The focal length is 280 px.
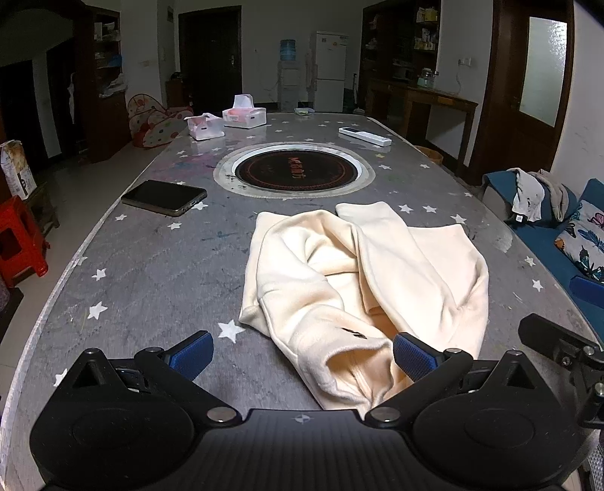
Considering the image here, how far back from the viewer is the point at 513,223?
960 mm

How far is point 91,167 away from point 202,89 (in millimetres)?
2296

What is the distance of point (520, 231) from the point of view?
37.36 inches

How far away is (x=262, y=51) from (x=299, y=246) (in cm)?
489.2

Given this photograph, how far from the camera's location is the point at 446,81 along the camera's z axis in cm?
213.6

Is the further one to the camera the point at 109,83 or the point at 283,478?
the point at 109,83

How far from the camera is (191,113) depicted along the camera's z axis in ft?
9.641

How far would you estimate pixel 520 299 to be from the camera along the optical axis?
0.885 feet

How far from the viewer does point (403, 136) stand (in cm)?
203.4

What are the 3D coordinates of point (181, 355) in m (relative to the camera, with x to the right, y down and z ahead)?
(-0.051, 0.038, 0.105)

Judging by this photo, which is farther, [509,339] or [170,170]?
[170,170]

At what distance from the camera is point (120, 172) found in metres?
2.366

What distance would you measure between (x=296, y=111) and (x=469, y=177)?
2008 mm

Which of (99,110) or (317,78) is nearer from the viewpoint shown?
(99,110)

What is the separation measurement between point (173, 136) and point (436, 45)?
3.273 metres

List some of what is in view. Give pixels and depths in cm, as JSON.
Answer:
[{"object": "cream garment", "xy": [362, 272], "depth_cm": 26.0}, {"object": "round black cooktop", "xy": [293, 172], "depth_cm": 51.8}, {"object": "grey star-patterned table", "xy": [151, 272], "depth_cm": 29.2}, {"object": "white remote", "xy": [364, 137], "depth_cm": 69.0}, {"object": "dark phone", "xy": [164, 197], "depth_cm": 41.2}]

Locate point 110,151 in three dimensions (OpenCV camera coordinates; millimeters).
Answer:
(-2584, -1517, 2859)

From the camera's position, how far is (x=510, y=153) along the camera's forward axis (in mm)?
1804
